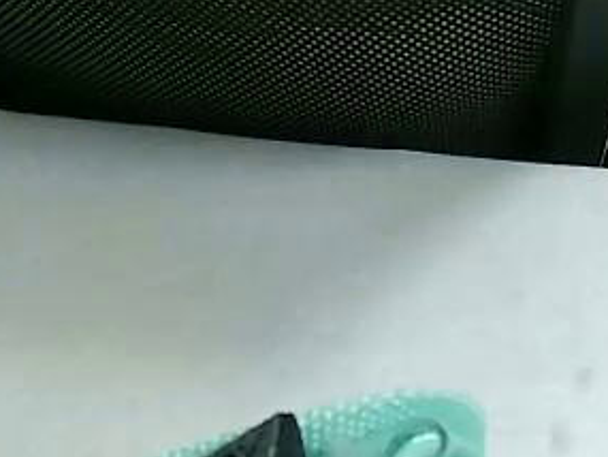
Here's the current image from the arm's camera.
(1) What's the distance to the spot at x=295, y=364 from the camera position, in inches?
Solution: That's 11.9 inches.
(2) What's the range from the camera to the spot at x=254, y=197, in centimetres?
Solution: Looks like 33.2 centimetres.
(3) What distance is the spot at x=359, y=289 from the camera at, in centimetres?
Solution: Its depth is about 31.2 centimetres.
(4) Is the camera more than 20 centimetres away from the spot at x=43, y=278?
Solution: yep
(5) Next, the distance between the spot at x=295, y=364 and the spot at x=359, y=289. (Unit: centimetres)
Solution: Somewhere around 3.3 centimetres.
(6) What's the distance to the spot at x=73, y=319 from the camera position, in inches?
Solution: Around 12.3 inches.
